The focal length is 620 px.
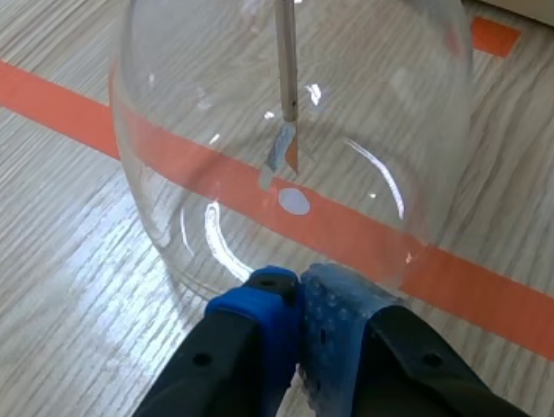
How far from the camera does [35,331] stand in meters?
0.186

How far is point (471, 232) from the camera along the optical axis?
0.203m

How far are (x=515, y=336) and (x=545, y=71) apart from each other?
4.59 inches

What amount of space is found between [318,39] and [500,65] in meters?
0.145

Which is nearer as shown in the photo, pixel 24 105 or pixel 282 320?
pixel 282 320

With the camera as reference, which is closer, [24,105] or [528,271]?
[528,271]

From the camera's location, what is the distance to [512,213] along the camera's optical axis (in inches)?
8.13

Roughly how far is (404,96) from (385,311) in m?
0.068

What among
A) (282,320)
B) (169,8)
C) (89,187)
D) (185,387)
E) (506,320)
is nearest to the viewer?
(185,387)

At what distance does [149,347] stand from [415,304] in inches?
3.22

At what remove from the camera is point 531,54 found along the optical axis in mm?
253

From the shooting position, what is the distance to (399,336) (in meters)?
0.095

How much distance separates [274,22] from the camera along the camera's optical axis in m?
0.125

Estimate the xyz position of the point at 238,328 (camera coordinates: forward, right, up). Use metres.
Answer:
(0.098, -0.006, -0.020)

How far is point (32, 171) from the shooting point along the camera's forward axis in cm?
22.5

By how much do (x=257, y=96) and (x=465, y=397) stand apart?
0.254 feet

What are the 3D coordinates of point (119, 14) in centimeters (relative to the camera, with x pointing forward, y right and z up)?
(27.8, -7.0, 8.5)

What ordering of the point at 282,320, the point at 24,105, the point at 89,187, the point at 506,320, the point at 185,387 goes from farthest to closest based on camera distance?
the point at 24,105 > the point at 89,187 > the point at 506,320 > the point at 282,320 > the point at 185,387

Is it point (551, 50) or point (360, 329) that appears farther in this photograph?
point (551, 50)

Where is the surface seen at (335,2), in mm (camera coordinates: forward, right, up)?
(127, 11, 40)

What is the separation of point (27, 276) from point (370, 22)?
13.5 centimetres

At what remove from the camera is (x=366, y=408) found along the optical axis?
3.94 inches

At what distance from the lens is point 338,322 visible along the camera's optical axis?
0.345 feet
